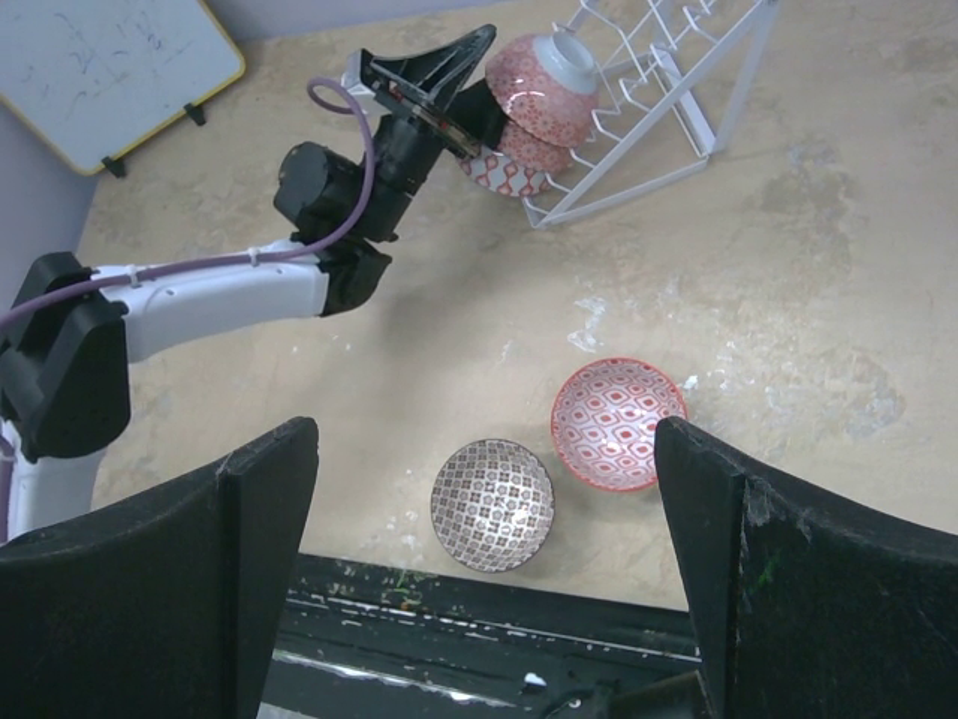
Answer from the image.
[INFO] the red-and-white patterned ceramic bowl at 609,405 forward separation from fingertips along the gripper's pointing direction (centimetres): 24
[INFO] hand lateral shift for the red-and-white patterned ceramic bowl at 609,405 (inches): right by 4
